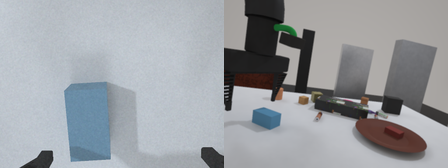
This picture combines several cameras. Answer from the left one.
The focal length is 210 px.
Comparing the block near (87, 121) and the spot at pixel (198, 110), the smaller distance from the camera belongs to the block near (87, 121).
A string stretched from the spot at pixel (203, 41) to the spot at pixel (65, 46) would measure 129 millimeters.
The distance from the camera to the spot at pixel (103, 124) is 176 millimeters.
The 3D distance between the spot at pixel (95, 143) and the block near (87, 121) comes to 20 millimeters.
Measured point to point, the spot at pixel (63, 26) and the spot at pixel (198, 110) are 152 millimeters apart.
